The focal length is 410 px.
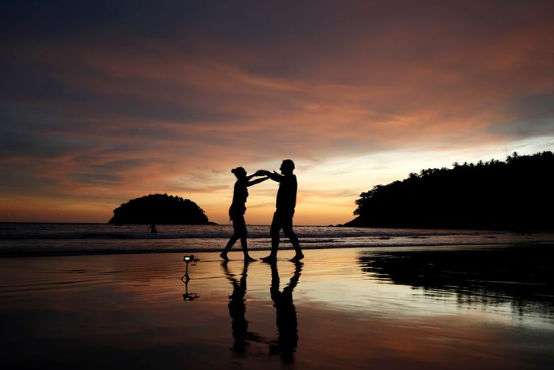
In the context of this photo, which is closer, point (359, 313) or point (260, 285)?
point (359, 313)

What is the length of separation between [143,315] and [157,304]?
624mm

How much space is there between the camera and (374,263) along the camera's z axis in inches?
428

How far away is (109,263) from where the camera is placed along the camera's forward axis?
10.6 metres

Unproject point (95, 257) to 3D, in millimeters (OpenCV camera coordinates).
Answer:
(-5433, 2182, 12209)

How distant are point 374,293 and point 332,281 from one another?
4.44 ft

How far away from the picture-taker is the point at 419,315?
447 cm

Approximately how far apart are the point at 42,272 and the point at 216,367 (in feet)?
23.0

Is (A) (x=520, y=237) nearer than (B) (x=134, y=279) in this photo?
No

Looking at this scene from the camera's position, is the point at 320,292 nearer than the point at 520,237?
Yes

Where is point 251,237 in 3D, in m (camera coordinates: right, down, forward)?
(-1.87, 3.98, 30.52)

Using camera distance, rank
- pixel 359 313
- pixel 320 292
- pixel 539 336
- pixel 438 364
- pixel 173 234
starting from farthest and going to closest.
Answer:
pixel 173 234 → pixel 320 292 → pixel 359 313 → pixel 539 336 → pixel 438 364

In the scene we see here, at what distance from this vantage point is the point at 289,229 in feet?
37.7

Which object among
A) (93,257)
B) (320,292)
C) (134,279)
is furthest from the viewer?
(93,257)

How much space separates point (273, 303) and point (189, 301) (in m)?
1.07

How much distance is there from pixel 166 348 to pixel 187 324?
2.65 feet

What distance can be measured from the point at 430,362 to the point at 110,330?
274cm

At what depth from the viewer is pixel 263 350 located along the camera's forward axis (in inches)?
122

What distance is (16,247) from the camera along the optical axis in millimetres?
14657

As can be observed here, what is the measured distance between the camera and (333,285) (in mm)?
6788

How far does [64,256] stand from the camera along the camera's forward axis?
40.0 ft

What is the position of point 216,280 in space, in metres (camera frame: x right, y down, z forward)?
(-1.09, 1.71, 7.29)

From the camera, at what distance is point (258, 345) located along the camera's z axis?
10.7 feet
